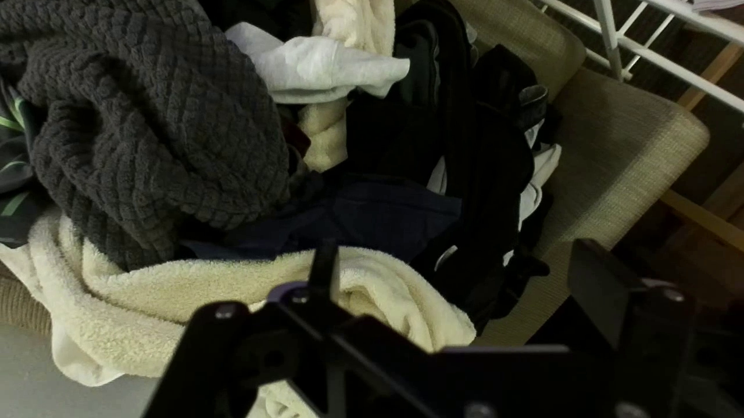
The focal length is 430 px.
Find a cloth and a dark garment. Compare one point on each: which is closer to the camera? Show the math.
Cloth: at (311, 70), depth ≈ 43.8 cm
Dark garment: at (24, 198), depth ≈ 36.5 cm
Comparison: 36.5 < 43.8
Answer: dark garment
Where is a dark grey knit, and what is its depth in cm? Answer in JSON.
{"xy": [158, 150], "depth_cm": 33.5}
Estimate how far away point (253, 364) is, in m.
0.11
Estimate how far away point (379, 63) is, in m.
0.46
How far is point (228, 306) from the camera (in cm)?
10.8
